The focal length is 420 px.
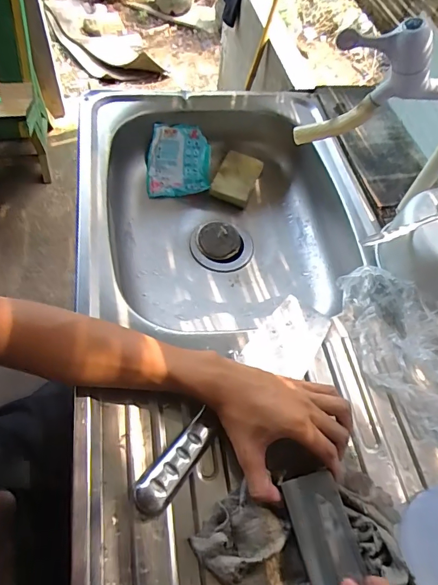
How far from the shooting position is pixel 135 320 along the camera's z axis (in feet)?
1.620

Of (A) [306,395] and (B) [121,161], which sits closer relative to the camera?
(A) [306,395]

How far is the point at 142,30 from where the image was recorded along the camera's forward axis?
86.24 inches

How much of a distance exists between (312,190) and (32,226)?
43.58 inches

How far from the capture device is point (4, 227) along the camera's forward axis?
4.925 feet

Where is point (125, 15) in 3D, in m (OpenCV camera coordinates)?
(-0.495, -1.468, 2.118)

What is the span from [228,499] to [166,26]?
237.1 cm

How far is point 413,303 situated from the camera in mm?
504

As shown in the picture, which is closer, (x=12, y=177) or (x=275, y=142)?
(x=275, y=142)

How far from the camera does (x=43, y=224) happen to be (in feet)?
4.952

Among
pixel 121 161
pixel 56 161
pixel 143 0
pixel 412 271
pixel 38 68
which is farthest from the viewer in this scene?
pixel 143 0

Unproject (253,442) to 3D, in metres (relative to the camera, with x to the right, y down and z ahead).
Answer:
(0.033, 0.140, 0.408)

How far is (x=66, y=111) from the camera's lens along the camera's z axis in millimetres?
1765

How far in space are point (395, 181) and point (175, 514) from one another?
555mm

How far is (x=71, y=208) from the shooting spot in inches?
60.71

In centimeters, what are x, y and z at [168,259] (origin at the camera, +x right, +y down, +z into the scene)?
(-8.1, -5.4, 67.4)

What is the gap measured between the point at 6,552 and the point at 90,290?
27.0cm

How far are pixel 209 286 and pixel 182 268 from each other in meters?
0.054

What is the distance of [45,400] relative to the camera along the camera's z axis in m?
0.595

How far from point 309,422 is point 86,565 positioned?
229mm

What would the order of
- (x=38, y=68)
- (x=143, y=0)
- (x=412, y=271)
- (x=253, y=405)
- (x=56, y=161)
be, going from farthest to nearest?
(x=143, y=0) → (x=56, y=161) → (x=38, y=68) → (x=412, y=271) → (x=253, y=405)

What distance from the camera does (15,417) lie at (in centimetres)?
56.9

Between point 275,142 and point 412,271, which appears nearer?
point 412,271
